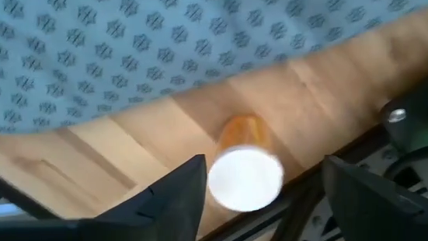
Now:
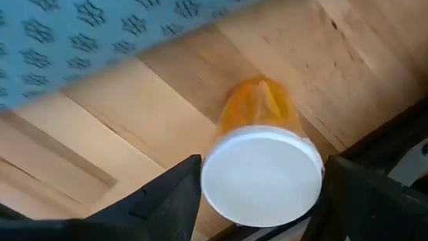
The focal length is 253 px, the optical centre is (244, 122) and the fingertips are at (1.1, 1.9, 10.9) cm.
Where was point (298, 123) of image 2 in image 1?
[271, 145]
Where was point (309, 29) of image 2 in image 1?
[287, 86]
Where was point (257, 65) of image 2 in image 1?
[249, 106]
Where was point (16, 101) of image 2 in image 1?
[72, 120]
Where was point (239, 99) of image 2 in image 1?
[234, 127]
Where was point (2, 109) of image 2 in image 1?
[60, 125]
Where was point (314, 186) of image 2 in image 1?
[276, 186]
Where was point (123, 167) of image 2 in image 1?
[142, 173]
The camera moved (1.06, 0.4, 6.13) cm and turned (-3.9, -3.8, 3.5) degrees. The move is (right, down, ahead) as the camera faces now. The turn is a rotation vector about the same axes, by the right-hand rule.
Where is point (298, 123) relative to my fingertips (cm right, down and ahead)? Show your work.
Match in image 1: (271, 145)
Lens distortion: small
Corrected for the turn = (271, 145) rotated by (3.9, 3.8, -3.5) degrees = (289, 126)
Disparity in x = 289 - 298 = -9 px, too small to triangulate
Depth by eye ~ 10.9 cm
Right of the camera = (x - centre x) * depth / focal length = (298 - 244) * 10.9 / 253 = 2.3 cm
Down from the camera = (y - centre y) * depth / focal length = (123 - 122) * 10.9 / 253 = 0.0 cm
From the fingertips = (right, down, depth) - fingertips = (2.3, 0.0, 10.9) - (1.1, 1.9, 10.9) = (1.2, -1.9, 0.0) cm
Would closing now pinch that exact spot? maybe
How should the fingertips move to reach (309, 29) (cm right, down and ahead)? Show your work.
Match in image 1: (287, 86)
Lens distortion: small
Corrected for the turn = (287, 86) rotated by (3.9, 3.8, -3.5) degrees = (302, 64)
Disparity in y = 64 - 29 = 35 px
Pixels from centre = 64 - 122 = -58 px
Depth = (focal length * move down - pixels from centre * move ahead) / disparity = (253 * 0.4 - (-58) * 6.13) / 35 = (101.2 - (-355.54)) / 35 = 456.74 / 35 = 13.0 cm
Right of the camera = (x - centre x) * depth / focal length = (309 - 244) * 13.0 / 253 = 3.3 cm
Down from the camera = (y - centre y) * depth / focal length = (29 - 122) * 13.0 / 253 = -4.8 cm
From the fingertips = (right, down, depth) - fingertips = (3.3, -4.8, 13.0) - (1.1, 1.9, 10.9) = (2.2, -6.7, 2.1) cm
Would closing now pinch that exact spot? no
